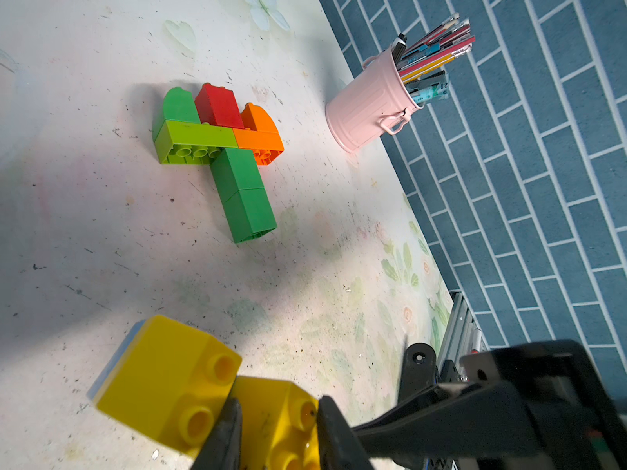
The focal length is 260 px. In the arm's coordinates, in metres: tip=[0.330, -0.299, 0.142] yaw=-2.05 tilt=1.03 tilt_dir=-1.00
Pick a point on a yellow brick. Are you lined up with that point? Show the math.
Yellow brick: pixel (278, 421)
Spot straight below the gripper: (279, 401)
Offset right in the picture ~ -0.009 m
Offset up in the picture ~ -0.004 m
Picture right, in the arm's axes = (cos(yaw), sin(yaw)) = (cos(-2.05), sin(-2.05)) = (-0.461, -0.887)
Picture up, in the arm's axes = (-sin(yaw), cos(yaw)) = (0.887, -0.461)
Move = offset right * picture right + offset up * picture up = -0.009 * (-0.461, -0.887) + (-0.004) * (0.887, -0.461) = (0.001, 0.010) m
Goal = tip + move = (0.330, -0.299) + (0.001, 0.010) = (0.331, -0.289) m
Length of the move = sqrt(0.001**2 + 0.010**2) = 0.010 m
Lined up (within 0.02 m)? 0.010 < 0.02, so yes
